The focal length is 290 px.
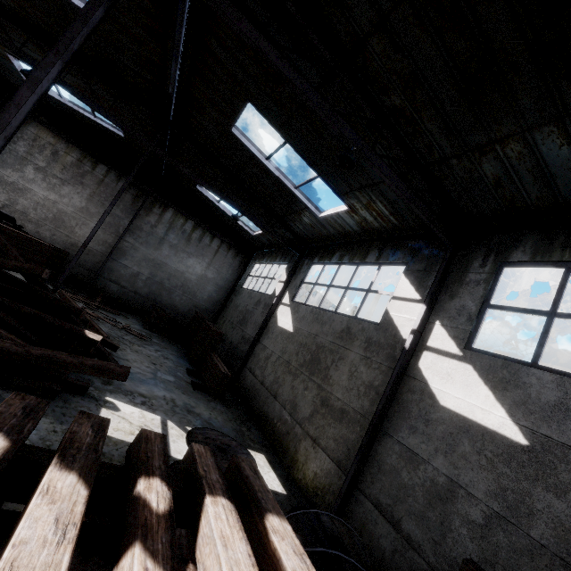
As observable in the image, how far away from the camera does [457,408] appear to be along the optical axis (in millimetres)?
5414

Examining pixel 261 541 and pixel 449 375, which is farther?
pixel 449 375

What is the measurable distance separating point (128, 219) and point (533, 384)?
20217mm

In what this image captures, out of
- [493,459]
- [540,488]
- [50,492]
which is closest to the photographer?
[50,492]

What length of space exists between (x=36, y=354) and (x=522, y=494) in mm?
8522

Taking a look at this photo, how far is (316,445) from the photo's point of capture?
7.68 metres

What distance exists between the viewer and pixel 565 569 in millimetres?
3551

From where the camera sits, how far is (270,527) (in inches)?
84.3

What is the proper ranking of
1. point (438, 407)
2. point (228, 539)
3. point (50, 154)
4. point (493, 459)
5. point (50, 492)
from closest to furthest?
point (50, 492), point (228, 539), point (493, 459), point (438, 407), point (50, 154)

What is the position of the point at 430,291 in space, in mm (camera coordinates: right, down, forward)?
(3513, 141, 6918)

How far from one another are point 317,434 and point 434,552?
3568mm

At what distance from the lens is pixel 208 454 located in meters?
2.67

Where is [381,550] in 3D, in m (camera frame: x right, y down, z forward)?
(1.76, 4.86, 5.24)

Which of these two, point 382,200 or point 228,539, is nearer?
point 228,539

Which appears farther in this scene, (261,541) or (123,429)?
(123,429)

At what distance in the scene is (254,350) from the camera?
13508 mm

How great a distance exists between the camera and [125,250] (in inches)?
714

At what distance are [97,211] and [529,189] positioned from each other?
20.2 metres

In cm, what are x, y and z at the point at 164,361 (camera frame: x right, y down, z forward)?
(-509, 321, 1203)

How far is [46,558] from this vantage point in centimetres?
122

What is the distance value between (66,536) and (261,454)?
7906 mm

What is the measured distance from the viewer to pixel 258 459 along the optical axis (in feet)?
25.8

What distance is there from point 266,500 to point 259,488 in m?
0.14
